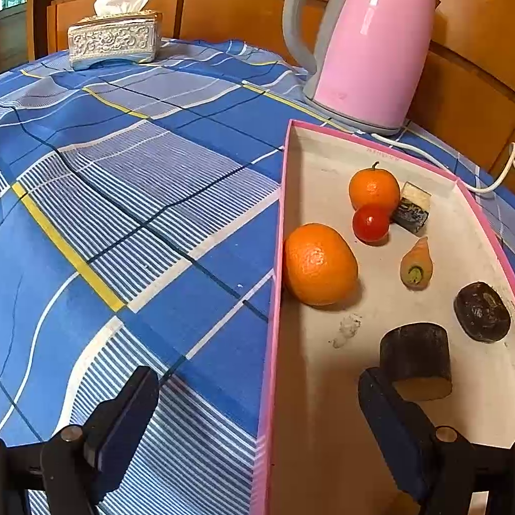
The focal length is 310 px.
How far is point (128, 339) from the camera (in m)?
0.13
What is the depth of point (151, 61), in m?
0.43
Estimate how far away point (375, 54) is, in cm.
25.7
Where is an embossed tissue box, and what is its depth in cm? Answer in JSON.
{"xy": [115, 39], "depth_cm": 37.0}
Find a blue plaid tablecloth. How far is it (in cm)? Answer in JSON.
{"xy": [99, 216], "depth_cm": 17.6}
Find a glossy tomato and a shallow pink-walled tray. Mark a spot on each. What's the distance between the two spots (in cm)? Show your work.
Glossy tomato: at (371, 222), depth ≈ 18.8 cm
Shallow pink-walled tray: at (282, 258), depth ≈ 14.6 cm
Offset across the image ≈ 6.8 cm
Depth offset = 18.8 − 14.6 = 4.2 cm
Distance = √(offset across the image² + depth offset²) = √(6.8² + 4.2²) = 8.0 cm
